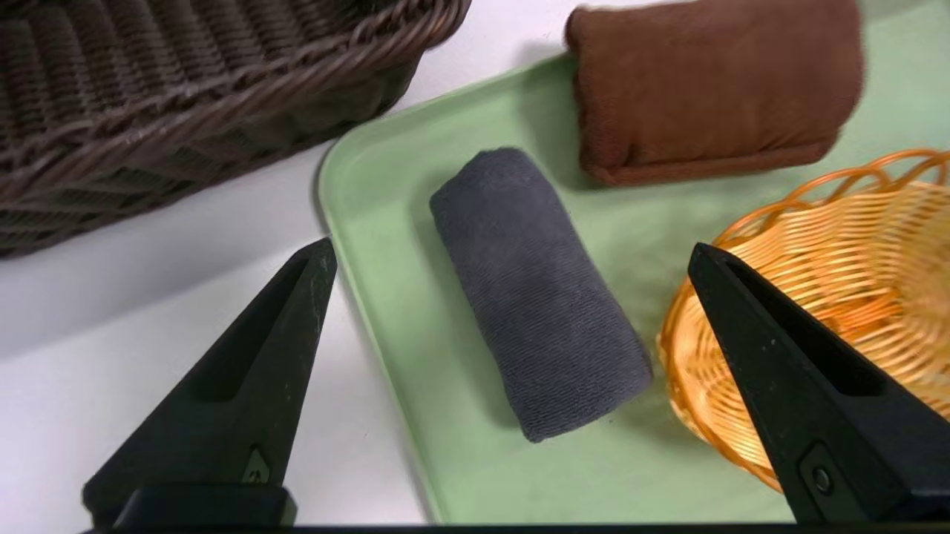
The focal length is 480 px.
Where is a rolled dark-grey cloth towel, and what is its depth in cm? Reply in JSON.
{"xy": [542, 296], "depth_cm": 18.6}
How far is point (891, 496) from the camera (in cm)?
6.3
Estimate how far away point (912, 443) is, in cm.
6.6
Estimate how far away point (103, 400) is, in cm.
22.5
